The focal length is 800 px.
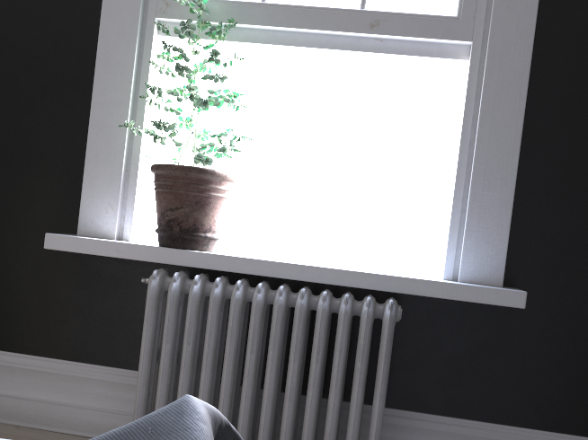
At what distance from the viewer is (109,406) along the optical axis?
358 cm

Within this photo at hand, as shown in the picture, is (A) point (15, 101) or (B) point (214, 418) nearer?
(B) point (214, 418)

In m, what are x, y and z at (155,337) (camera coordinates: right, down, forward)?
(-0.58, 0.49, 3.30)

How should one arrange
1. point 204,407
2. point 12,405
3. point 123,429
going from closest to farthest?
1. point 123,429
2. point 204,407
3. point 12,405

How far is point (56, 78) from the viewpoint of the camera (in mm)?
3696

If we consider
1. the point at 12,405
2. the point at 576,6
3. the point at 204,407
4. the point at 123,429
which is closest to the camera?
the point at 123,429

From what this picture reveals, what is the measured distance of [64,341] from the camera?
3646 mm

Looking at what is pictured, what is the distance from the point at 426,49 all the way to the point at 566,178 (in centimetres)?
80

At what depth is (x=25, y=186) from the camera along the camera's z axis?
146 inches

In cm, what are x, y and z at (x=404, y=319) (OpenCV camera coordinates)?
(48, 43, 344)

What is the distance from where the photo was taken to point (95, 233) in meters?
3.50

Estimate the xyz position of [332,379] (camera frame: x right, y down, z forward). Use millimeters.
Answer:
(149, 625, 3096)

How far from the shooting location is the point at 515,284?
11.1 feet

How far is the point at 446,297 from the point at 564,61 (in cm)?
113

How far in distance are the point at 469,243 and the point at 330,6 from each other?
1.17 metres

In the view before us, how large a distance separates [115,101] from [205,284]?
36.3 inches

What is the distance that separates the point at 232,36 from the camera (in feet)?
11.6

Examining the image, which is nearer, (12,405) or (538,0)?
(538,0)

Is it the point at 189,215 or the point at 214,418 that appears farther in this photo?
the point at 189,215

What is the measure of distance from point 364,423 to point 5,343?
1.70m

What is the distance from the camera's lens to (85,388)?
3.60 m

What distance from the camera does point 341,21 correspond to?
341 cm

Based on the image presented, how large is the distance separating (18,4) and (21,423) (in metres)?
1.94
